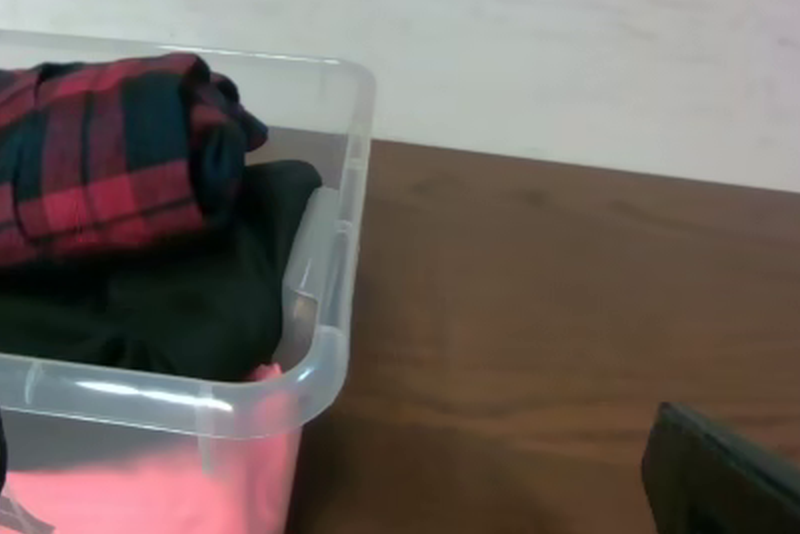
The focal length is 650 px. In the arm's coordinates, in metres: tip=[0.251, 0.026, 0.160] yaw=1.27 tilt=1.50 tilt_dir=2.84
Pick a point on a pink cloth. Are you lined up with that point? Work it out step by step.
Pink cloth: at (191, 489)
Spot straight below the gripper: below the picture
Gap right in the picture ≈ -0.039 m
Gap up in the picture ≈ 0.065 m
Picture right, in the arm's axes = (cos(yaw), sin(yaw)) = (cos(1.27), sin(1.27)) = (0.296, 0.955)
Picture up, in the arm's axes = (-sin(yaw), cos(yaw)) = (-0.955, 0.296)
Move = gap right × picture right + gap up × picture up = -0.039 × (0.296, 0.955) + 0.065 × (-0.955, 0.296) = (-0.074, -0.018) m
New position = tip + move = (0.251, 0.026) + (-0.074, -0.018) = (0.177, 0.008) m
Distance to move = √((-0.074)² + (-0.018)²) = 0.076 m
Lined up (within 0.02 m)? 0.076 ≥ 0.02, so no
